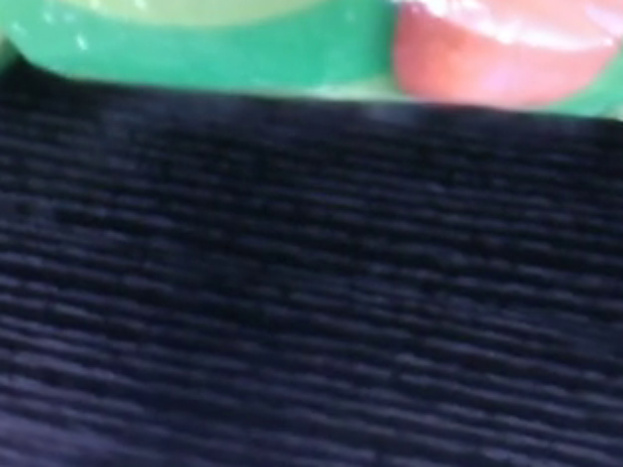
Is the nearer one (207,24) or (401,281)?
(207,24)

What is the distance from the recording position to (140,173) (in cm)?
26.1

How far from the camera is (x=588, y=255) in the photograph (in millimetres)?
248

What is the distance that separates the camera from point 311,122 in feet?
0.837

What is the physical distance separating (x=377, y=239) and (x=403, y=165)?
16 millimetres

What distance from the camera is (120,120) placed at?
261 mm

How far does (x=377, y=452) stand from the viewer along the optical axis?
25.7cm

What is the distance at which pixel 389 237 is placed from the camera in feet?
0.833

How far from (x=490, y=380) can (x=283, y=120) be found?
2.76 inches

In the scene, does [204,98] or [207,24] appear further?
[204,98]

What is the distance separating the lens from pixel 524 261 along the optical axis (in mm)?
250

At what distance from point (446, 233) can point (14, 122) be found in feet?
0.319

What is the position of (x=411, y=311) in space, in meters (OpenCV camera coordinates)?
(0.021, 0.016, 0.254)

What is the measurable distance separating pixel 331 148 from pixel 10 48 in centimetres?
7.8

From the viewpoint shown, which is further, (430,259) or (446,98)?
(430,259)

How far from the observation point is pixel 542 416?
0.251 metres

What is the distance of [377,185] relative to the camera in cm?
25.4

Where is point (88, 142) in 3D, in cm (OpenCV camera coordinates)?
(-4.8, -2.0, 26.3)

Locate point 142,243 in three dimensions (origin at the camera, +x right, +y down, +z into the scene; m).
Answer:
(-0.037, 0.002, 0.262)

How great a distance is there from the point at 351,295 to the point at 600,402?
56 mm
